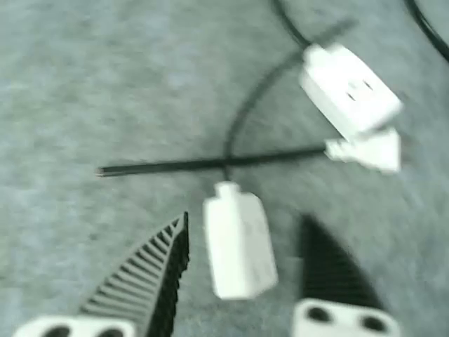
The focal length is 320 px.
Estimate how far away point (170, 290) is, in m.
0.092
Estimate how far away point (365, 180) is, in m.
0.187
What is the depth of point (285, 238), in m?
0.180
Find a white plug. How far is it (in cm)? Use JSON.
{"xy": [340, 84], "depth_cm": 17.0}
